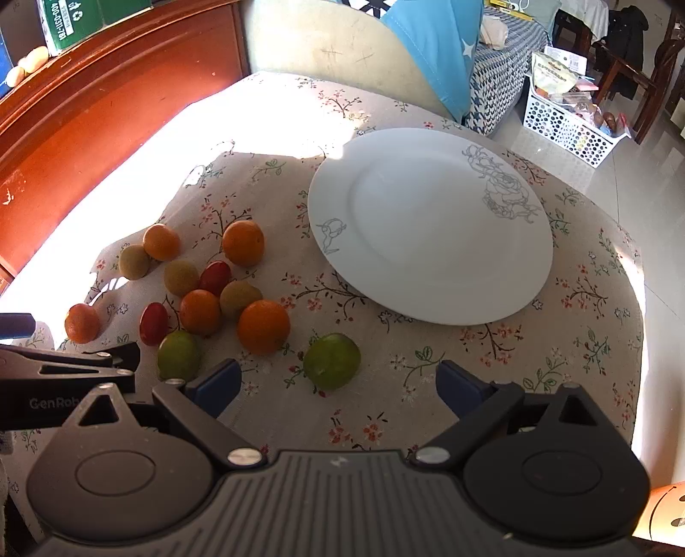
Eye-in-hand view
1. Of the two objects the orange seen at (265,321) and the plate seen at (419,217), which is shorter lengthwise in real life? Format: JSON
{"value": "orange"}
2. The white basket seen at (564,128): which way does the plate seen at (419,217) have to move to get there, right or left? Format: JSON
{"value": "right"}
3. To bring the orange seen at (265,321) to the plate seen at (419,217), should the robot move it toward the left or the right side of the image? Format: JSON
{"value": "right"}
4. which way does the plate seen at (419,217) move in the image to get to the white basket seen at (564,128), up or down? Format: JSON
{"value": "up"}
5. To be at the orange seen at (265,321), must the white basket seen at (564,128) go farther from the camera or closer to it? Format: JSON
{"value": "closer"}
